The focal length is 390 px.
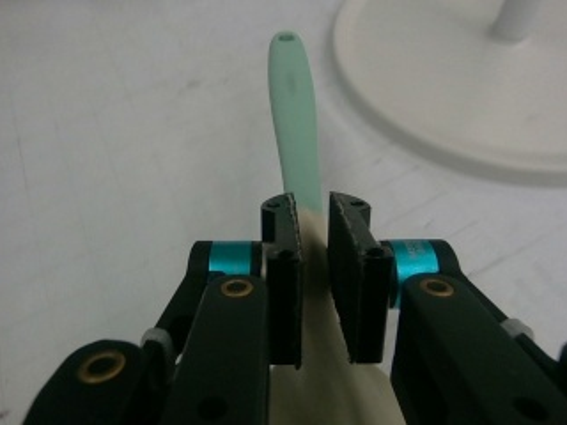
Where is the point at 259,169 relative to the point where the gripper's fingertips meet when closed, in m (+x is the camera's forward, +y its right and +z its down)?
(0.091, -0.018, -0.029)

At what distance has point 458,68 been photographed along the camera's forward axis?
0.713 feet

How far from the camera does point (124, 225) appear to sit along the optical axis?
0.19 m

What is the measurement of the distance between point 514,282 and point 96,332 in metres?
0.18

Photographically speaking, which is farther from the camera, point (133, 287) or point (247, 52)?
point (247, 52)

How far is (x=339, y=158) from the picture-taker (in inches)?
8.02

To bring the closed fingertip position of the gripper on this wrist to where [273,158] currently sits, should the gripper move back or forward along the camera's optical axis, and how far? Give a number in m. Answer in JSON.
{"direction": "forward", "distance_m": 0.094}

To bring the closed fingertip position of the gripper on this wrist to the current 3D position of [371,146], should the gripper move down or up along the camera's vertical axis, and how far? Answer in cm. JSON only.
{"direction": "up", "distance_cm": 4.2}

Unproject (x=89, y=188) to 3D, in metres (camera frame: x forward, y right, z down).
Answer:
(0.205, -0.105, -0.013)

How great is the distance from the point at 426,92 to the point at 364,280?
16.4 centimetres

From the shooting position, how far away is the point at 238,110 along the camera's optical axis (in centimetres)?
22.9

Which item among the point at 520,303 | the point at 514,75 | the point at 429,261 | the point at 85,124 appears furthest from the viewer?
the point at 85,124

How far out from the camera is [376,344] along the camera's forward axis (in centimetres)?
8.2

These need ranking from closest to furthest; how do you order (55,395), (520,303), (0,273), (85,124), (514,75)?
(55,395), (520,303), (0,273), (514,75), (85,124)

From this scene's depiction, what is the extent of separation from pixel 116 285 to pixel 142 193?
51mm

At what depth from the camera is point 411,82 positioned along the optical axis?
21.4 centimetres

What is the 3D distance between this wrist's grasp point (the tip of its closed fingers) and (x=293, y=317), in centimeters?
3.7

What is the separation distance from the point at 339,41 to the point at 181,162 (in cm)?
12.3

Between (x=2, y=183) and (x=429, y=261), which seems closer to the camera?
(x=429, y=261)

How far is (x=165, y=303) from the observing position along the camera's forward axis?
16.7cm

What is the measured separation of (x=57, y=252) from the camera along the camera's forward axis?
0.605 ft

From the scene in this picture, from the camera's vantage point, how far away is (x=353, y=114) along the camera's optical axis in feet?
0.72

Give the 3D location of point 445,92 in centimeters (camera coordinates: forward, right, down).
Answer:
(20.8, 8.7, -6.4)

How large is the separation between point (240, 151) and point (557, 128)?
0.16m

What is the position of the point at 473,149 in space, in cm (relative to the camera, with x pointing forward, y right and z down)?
(18.6, 9.1, -3.0)

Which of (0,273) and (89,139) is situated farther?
(89,139)

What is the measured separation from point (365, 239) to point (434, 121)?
13.8cm
